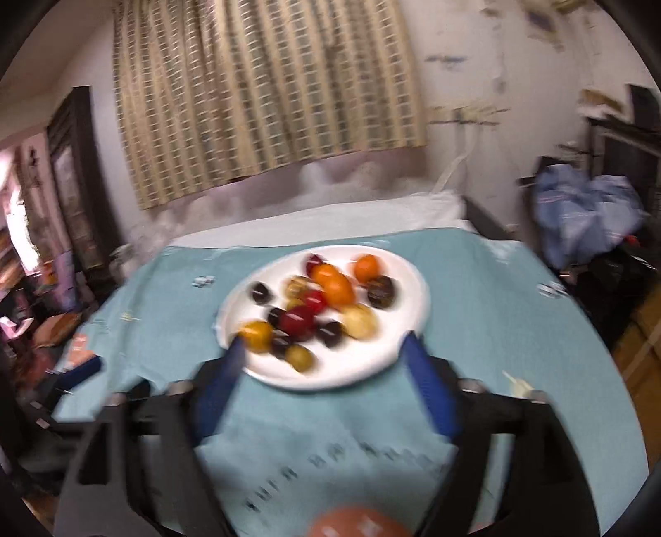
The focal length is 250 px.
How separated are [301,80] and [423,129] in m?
0.497

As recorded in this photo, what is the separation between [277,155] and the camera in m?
0.920

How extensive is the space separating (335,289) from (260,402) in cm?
15.8

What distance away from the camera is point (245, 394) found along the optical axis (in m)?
0.238

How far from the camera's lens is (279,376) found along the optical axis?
0.242 metres

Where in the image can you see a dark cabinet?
[79, 174]

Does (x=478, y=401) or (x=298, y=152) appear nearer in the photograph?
(x=478, y=401)

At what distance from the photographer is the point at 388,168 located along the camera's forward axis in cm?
101.9

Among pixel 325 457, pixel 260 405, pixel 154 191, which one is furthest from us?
pixel 154 191

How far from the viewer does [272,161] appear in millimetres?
931

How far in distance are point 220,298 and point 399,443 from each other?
13.73 inches

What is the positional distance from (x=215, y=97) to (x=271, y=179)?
466 mm

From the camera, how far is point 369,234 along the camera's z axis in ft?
1.688

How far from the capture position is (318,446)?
0.178 meters

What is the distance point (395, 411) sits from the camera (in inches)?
7.56

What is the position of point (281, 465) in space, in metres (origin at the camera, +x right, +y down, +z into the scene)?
(-0.039, 0.166, 0.166)

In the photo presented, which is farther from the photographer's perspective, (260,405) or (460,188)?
(460,188)

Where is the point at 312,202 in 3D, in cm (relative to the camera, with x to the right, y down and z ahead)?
(-7.0, -31.2, 113.9)
